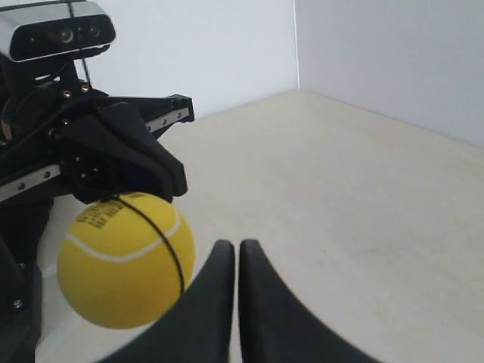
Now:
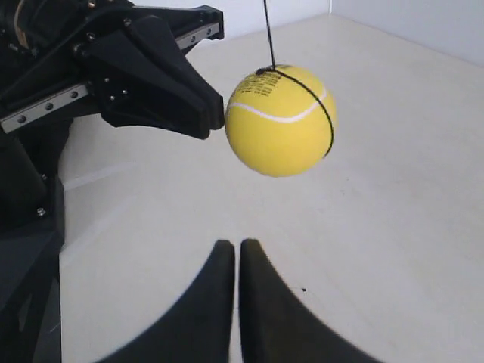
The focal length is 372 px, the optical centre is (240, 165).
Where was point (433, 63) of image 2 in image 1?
[395, 132]
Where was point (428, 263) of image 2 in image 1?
[407, 335]
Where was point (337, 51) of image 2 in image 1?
[307, 123]
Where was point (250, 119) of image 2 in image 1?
moved
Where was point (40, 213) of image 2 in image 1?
[17, 305]
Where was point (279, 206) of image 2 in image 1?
hidden
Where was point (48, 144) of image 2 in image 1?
[27, 231]
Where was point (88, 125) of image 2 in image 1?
[68, 207]
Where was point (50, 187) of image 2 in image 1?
[27, 276]
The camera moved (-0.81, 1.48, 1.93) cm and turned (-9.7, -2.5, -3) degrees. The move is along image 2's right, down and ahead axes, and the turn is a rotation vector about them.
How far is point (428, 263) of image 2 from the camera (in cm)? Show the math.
In image 1: (407, 335)
Lens distortion: small
With the camera's turn undone = (407, 335) rotated by (9.7, 2.5, 3) degrees = (409, 275)
Shift in x = 409 − 428 = -19 px
Pixels from centre = 409 − 240 = 169 px
Depth = (focal length × move right − pixels from centre × move ahead) ÷ shift = (372 × (-0.81) − 169 × 1.93) ÷ (-19) = (-301.32 − 326.17) ÷ (-19) = -627.49 ÷ (-19) = 33.0 cm
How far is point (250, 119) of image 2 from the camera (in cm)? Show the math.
In image 1: it moved, so can't triangulate
Depth ≈ 16.9 cm
